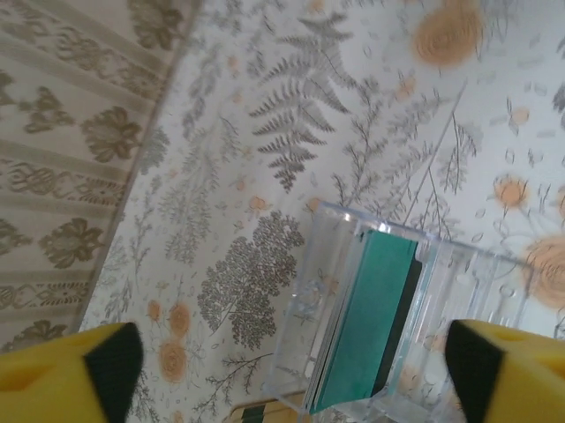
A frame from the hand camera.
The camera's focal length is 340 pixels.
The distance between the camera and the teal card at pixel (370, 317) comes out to 166 millimetres.
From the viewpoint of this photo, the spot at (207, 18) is 374 millimetres away.
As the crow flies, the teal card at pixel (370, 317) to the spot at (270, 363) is 148 millimetres.
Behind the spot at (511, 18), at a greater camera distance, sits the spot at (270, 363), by 60 millimetres.
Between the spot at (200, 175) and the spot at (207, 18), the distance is 177 millimetres.
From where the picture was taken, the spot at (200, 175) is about 350 millimetres away.
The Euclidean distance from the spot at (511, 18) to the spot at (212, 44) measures 272 millimetres.
